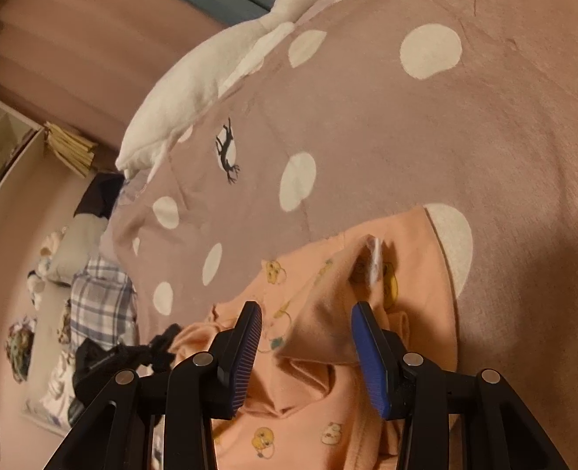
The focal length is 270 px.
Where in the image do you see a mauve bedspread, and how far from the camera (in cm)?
[460,149], 14.1 cm

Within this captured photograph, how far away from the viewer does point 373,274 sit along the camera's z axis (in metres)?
0.143

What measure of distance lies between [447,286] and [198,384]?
11.7cm

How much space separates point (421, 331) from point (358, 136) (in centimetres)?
17.5

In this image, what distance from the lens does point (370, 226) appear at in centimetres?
17.4

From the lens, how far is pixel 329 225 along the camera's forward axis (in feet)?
0.720

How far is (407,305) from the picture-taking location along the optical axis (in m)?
0.129

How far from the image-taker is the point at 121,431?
0.147 ft

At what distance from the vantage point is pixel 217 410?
6.5 cm

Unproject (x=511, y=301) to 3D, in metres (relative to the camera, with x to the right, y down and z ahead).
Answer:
(0.099, 0.029, 0.088)

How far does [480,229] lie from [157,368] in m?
0.307

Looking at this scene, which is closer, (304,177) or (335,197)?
(335,197)

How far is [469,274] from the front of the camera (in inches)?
4.32

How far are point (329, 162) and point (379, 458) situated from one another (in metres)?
0.237

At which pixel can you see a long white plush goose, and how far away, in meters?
[219,71], 0.480 meters

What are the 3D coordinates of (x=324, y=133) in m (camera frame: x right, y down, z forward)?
(0.036, -0.104, 0.262)

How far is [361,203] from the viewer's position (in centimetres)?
20.0

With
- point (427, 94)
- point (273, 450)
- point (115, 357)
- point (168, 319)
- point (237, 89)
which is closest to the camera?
point (273, 450)

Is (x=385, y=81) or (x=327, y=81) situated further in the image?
(x=327, y=81)
